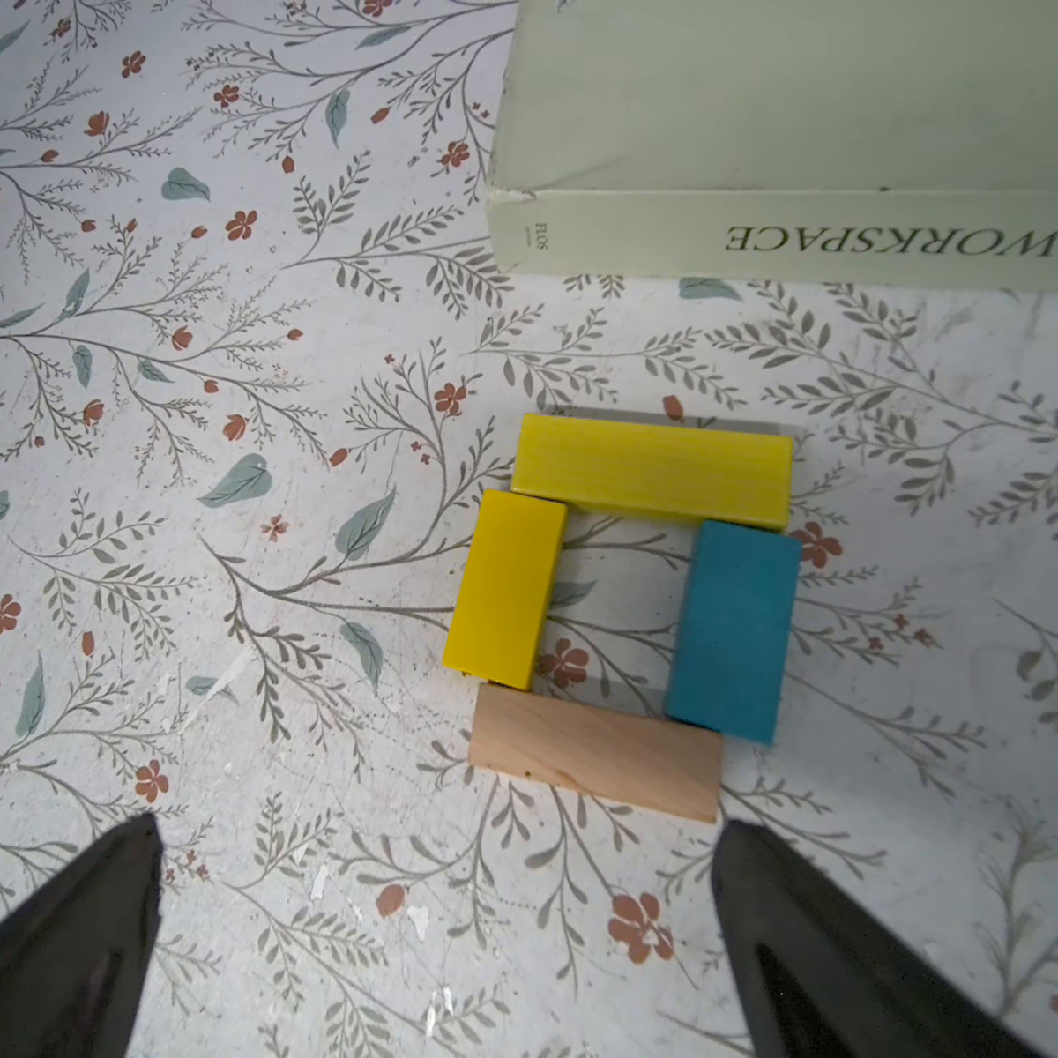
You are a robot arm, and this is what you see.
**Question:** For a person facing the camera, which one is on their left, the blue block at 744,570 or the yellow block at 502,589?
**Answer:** the blue block

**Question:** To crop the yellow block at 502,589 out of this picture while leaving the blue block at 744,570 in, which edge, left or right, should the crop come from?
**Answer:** left

